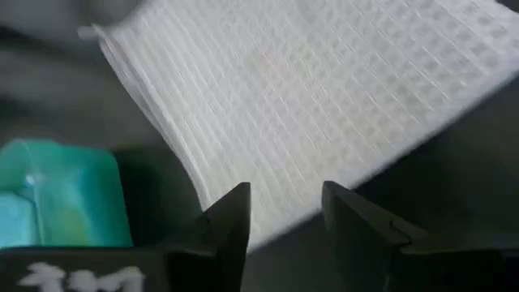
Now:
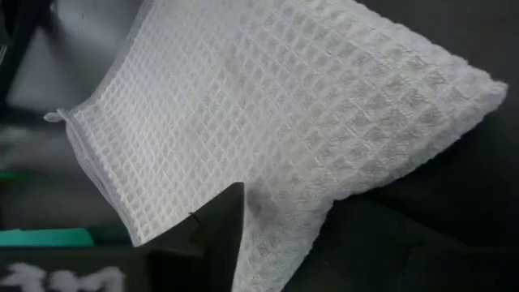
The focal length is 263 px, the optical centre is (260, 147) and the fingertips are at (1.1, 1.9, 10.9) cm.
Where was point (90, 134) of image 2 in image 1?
[132, 55]
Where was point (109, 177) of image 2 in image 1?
[154, 99]
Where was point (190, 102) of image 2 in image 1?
[253, 35]
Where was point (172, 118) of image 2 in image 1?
[228, 47]
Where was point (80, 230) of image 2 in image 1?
[108, 156]
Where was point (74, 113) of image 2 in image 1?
[112, 30]
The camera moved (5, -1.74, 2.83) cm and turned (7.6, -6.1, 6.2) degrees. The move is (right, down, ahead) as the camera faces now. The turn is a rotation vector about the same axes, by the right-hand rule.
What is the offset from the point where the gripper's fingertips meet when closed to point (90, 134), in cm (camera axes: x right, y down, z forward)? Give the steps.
Same point in image 1: (132, 55)
Lens distortion: small
Corrected for the turn = (132, 55) rotated by (-7.6, 6.1, -6.2) degrees = (162, 107)
Parallax in x = 162 - 90 = 72 px
Pixels from centre = 162 - 260 = -98 px
Depth = (focal length · move right - pixels from centre · move ahead) / parallax = (263 · 5 - (-98) · 2.83) / 72 = (1315 - (-277.34)) / 72 = 1592.34 / 72 = 22.1 cm
Right of the camera = (x - centre x) · depth / focal length = (90 - 260) · 22.1 / 263 = -14.3 cm
Down from the camera = (y - centre y) · depth / focal length = (134 - 147) · 22.1 / 263 = -1.1 cm
Offset = (right, down, depth) - fingertips = (-14.3, -1.1, 22.1) - (1.1, 1.9, 10.9) = (-15.4, -3.0, 11.2) cm
Between the fingers? no
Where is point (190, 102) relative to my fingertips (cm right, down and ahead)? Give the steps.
Same point in image 1: (253, 35)
Lens distortion: small
Corrected for the turn = (253, 35) rotated by (-7.6, 6.1, -6.2) degrees = (271, 74)
Parallax in x = 271 - 190 = 81 px
Pixels from centre = 271 - 260 = 11 px
Depth = (focal length · move right - pixels from centre · move ahead) / parallax = (263 · 5 - 11 · 2.83) / 81 = (1315 - 31.13) / 81 = 1283.87 / 81 = 15.9 cm
Right of the camera = (x - centre x) · depth / focal length = (190 - 260) · 15.9 / 263 = -4.2 cm
Down from the camera = (y - centre y) · depth / focal length = (102 - 147) · 15.9 / 263 = -2.7 cm
Offset = (right, down, depth) - fingertips = (-4.2, -2.7, 15.9) - (1.1, 1.9, 10.9) = (-5.3, -4.6, 5.0) cm
Between the fingers? no
